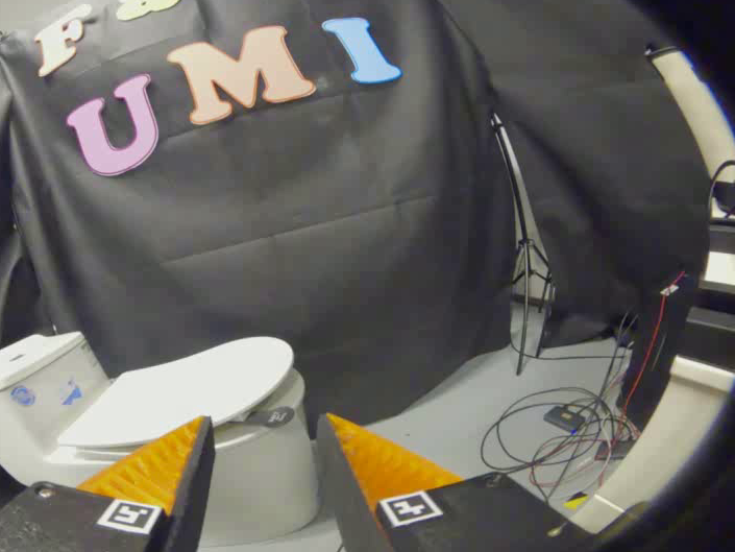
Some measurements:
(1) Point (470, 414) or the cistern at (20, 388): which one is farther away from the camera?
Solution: Point (470, 414).
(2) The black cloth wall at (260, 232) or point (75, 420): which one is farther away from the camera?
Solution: The black cloth wall at (260, 232).
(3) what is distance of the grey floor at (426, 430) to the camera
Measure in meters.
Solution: Around 0.827 m.
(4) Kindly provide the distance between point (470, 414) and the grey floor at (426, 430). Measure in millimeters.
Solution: Around 136 mm.
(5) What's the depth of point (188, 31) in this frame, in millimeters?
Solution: Around 630 mm.
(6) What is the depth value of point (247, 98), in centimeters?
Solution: Around 71.9 cm.
